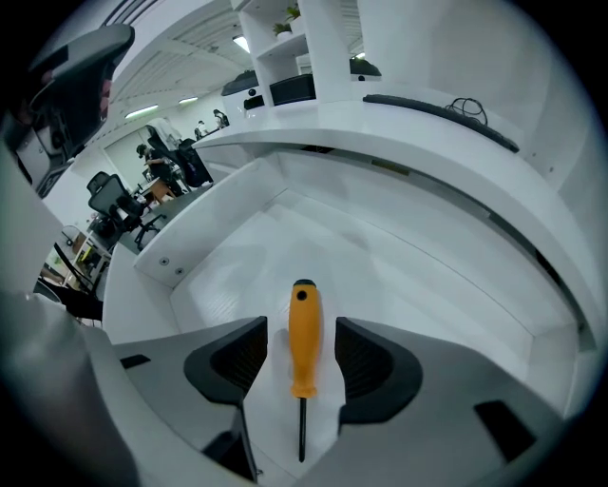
How far do you reckon the open white drawer at (285, 239) is from pixel (181, 271)? No need to be exact. Tell me briefly. Don't guess: give 'unknown' if it isn't shown.
Roughly 7 inches in a straight line.

Identify the one closer to the camera: pixel (316, 224) or pixel (417, 293). Answer in a sentence.
Pixel (417, 293) is in front.

How far does pixel (316, 214) lie from the point of view of this shot? No need to be exact. Tell me briefly.
9 inches from the camera.

